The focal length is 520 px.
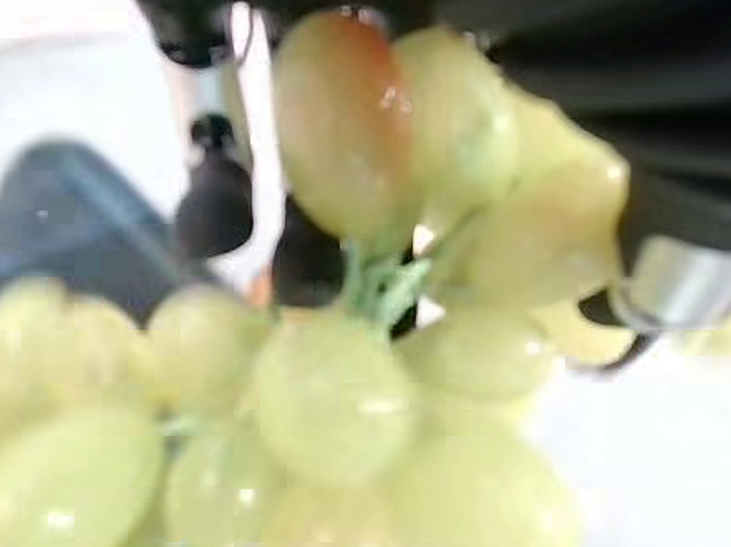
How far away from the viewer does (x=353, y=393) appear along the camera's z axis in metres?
0.08

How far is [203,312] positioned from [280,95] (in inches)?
1.72

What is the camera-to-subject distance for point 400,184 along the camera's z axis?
98mm

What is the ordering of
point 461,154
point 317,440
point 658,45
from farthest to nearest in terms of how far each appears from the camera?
point 461,154
point 317,440
point 658,45

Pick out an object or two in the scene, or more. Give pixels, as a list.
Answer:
- grapes (357, 400)

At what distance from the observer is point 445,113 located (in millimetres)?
97

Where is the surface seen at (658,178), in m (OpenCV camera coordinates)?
(0.037, -0.012, 0.067)

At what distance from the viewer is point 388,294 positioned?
0.357 ft

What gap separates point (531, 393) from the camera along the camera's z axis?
107mm

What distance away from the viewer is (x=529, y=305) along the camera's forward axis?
10.6 cm

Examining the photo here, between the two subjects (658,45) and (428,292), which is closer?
(658,45)

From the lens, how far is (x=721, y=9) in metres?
0.05

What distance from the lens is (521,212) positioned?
100 millimetres

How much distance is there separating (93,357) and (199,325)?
0.04 meters

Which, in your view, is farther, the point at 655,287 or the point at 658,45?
the point at 655,287

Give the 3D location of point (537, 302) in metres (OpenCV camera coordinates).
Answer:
(0.034, 0.006, 0.104)

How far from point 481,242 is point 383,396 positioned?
0.130 ft
